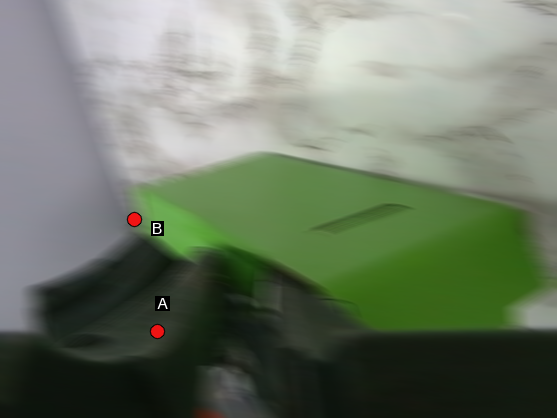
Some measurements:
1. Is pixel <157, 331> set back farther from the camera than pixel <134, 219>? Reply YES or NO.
NO.
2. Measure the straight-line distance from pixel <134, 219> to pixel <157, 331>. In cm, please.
68.4 centimetres.
